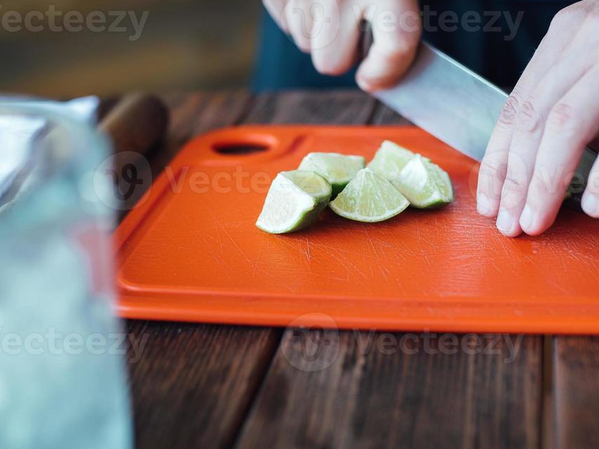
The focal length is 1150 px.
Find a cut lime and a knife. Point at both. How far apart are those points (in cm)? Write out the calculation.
Cut lime: at (369, 199), depth ≈ 65.7 cm
Knife: at (470, 111), depth ≈ 71.9 cm
Offset in the image plane ≈ 8.5 cm
Depth offset = 71.9 - 65.7 = 6.2 cm
Total distance = √(offset in the image plane² + depth offset²) = √(8.5² + 6.2²) = 10.5 cm
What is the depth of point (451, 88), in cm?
72.6
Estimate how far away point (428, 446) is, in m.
0.493
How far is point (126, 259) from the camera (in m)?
0.639
